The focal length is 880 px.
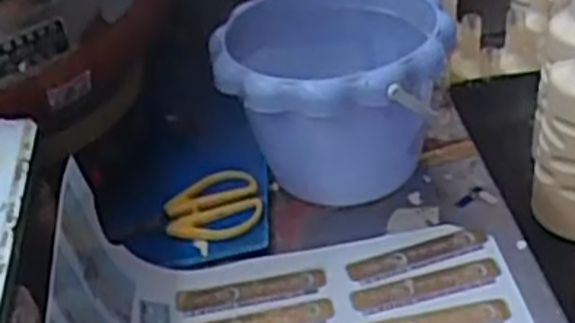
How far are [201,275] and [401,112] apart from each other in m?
0.163

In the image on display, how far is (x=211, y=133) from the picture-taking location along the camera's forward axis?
2.323ft

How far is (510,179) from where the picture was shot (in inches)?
42.85

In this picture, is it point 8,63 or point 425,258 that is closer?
point 8,63

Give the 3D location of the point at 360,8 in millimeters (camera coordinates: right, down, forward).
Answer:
(51, -107, 621)

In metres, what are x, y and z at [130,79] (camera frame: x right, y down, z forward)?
(-0.107, -0.056, 0.621)

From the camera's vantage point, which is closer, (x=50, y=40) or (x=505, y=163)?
(x=50, y=40)

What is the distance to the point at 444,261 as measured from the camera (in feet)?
1.792

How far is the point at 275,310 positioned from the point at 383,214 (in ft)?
0.353

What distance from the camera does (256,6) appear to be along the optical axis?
622 mm

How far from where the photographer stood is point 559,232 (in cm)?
93.6

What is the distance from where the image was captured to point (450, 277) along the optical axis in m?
0.534

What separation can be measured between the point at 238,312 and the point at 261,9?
0.704 feet

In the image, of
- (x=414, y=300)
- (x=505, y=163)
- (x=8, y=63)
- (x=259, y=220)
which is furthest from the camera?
(x=505, y=163)

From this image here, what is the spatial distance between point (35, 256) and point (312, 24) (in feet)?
0.940

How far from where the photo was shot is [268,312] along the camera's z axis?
0.530 metres

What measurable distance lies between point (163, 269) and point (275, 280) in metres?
0.071

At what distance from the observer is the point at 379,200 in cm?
61.7

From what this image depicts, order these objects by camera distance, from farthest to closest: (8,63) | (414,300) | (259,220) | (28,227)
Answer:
(259,220) → (414,300) → (8,63) → (28,227)

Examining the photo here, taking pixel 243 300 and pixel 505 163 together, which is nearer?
pixel 243 300

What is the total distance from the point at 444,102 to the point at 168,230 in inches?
9.74

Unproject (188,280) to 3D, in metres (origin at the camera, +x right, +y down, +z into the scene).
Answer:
(-0.062, 0.075, 0.562)

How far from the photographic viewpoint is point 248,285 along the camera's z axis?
0.552m
